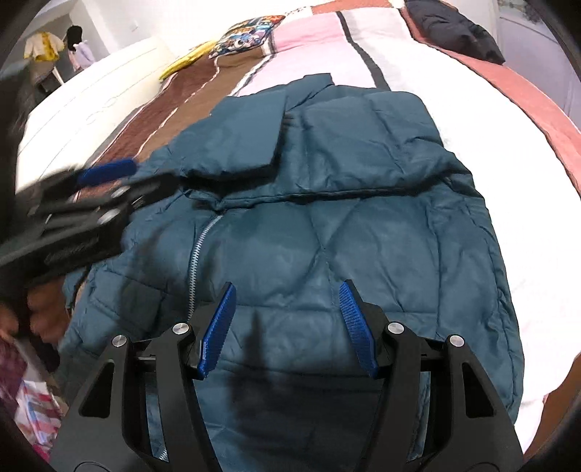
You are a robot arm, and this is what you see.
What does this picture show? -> A dark teal puffer jacket lies on a bed with striped bedding, with a black gripper with blue-tipped fingers in front of it and a hand holding another black device at the left.
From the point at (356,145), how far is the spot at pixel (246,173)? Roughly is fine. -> ~11 centimetres
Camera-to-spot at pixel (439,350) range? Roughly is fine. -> ~6 centimetres
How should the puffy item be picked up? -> Pinch a fold of the fabric gently.
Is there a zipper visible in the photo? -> Yes, a zipper runs down part of the dark fabric.
